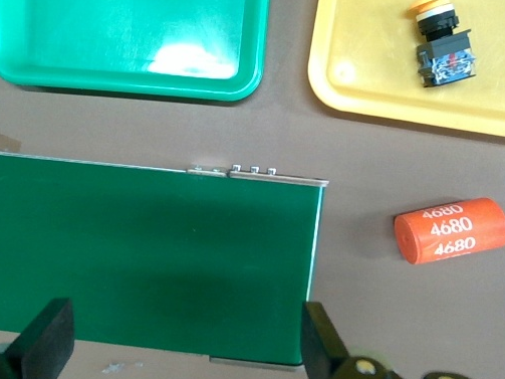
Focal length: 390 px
Q1. Which way, left or right, should the green tray at column 125, row 9 be pushed, as seen from the camera, to bring it to the middle of the picture?
A1. right

Q2. Which way should the green tray at column 125, row 9 slide to get farther from the centre of the photo, left or right?
A2. left

